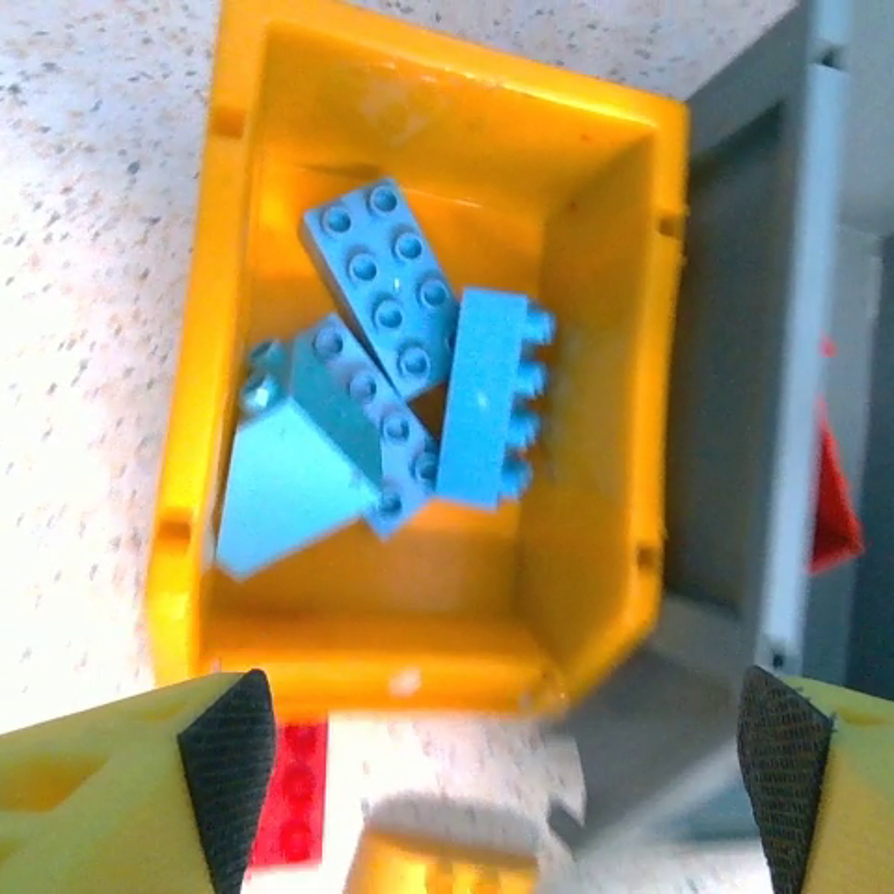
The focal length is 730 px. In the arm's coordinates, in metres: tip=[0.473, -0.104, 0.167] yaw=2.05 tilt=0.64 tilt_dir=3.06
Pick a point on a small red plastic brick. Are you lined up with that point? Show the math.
Small red plastic brick: at (287, 829)
Going straight down, the gripper lands at: (338, 577)
Gap right in the image ≈ -0.016 m
Gap up in the image ≈ -0.072 m
Image right, in the arm's axes = (cos(yaw), sin(yaw)) = (cos(2.05), sin(2.05)) = (-0.461, 0.887)
Image up, in the arm's axes = (-sin(yaw), cos(yaw)) = (-0.887, -0.461)
Move = gap right × image right + gap up × image up = -0.016 × (-0.461, 0.887) + (-0.072) × (-0.887, -0.461) = (0.071, 0.019) m
Target = tip + move = (0.473, -0.104) + (0.071, 0.019) = (0.544, -0.085) m
Distance to move = √(0.071² + 0.019²) = 0.073 m
Lined up (within 0.02 m)? 0.073 ≥ 0.02, so no
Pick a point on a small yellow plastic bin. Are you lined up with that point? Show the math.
Small yellow plastic bin: at (541, 172)
Going straight down, the gripper lands at: (338, 577)
Gap right in the image ≈ 0.054 m
Gap up in the image ≈ 0.125 m
Image right, in the arm's axes = (cos(yaw), sin(yaw)) = (cos(2.05), sin(2.05)) = (-0.461, 0.887)
Image up, in the arm's axes = (-sin(yaw), cos(yaw)) = (-0.887, -0.461)
Move = gap right × image right + gap up × image up = 0.054 × (-0.461, 0.887) + 0.125 × (-0.887, -0.461) = (-0.136, -0.010) m
Target = tip + move = (0.473, -0.104) + (-0.136, -0.010) = (0.337, -0.114) m
Distance to move = √((-0.136)² + (-0.010)²) = 0.136 m
Lined up (within 0.02 m)? 0.136 ≥ 0.02, so no
